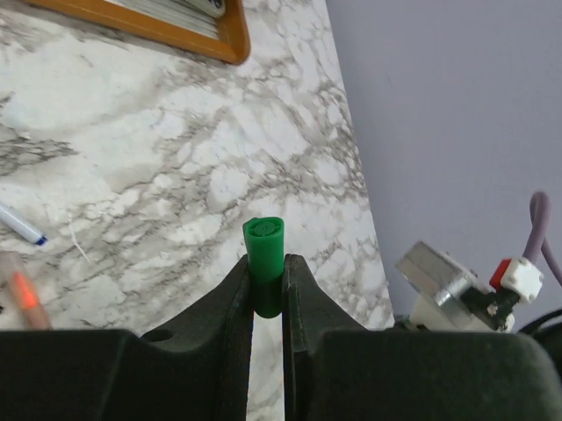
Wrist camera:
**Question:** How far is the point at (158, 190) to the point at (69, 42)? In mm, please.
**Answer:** Around 142 mm, point to point.

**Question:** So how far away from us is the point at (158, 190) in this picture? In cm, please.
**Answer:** It's about 36.5 cm away.

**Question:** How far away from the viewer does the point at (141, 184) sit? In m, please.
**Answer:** The point at (141, 184) sits about 0.352 m away.

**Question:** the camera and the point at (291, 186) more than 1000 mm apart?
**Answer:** No

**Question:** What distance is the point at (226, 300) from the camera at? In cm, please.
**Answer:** About 9.6 cm.

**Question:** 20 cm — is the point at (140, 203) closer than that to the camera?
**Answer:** No

